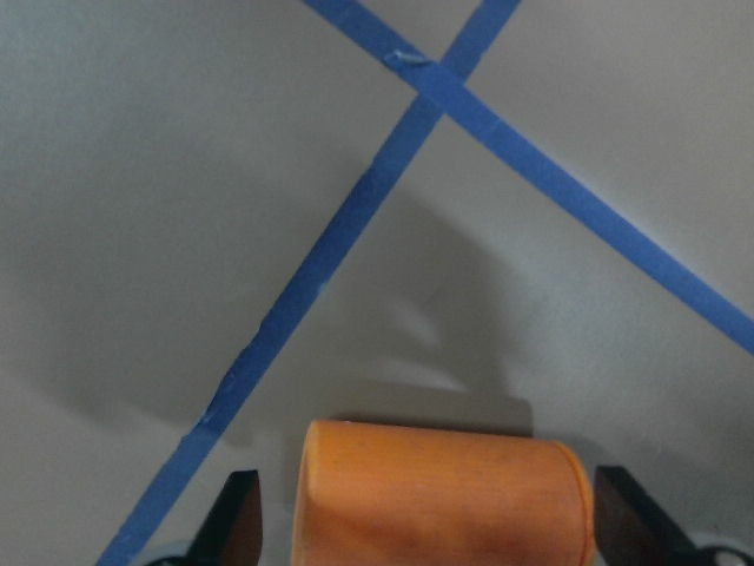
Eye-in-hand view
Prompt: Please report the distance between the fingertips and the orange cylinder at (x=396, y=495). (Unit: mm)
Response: 17 millimeters

